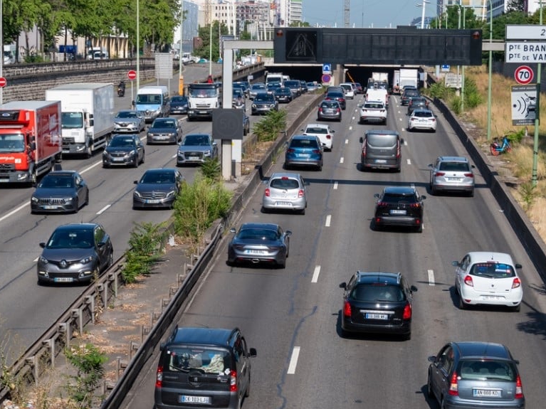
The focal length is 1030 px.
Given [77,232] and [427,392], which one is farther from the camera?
[77,232]

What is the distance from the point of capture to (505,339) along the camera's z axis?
84.0 feet

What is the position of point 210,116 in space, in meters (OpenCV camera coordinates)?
(-4.59, -6.47, 75.22)

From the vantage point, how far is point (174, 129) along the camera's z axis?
205 ft

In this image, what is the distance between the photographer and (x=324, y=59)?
144ft

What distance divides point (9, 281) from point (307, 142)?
82.7 feet

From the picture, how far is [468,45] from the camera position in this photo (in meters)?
43.2

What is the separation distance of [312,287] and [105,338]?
28.7 feet

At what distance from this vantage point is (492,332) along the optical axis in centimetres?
2626

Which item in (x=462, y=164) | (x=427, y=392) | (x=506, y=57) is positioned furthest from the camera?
(x=462, y=164)

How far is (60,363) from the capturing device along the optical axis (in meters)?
21.1

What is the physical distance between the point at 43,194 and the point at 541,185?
2227cm

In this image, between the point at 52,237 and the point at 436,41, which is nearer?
the point at 52,237

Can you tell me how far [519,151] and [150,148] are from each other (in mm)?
21194

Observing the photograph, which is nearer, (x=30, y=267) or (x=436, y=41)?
(x=30, y=267)

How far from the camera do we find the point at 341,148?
6190 centimetres

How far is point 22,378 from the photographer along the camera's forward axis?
18972 mm

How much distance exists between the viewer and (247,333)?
991 inches

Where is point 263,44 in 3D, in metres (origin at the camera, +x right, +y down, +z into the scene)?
(-0.43, -6.92, 44.36)

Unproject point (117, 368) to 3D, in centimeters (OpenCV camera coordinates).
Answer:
(-297, 315, 1962)

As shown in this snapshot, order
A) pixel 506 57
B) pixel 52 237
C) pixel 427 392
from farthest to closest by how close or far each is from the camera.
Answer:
pixel 506 57 → pixel 52 237 → pixel 427 392

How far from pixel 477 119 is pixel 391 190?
1527 inches

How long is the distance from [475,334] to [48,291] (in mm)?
11622
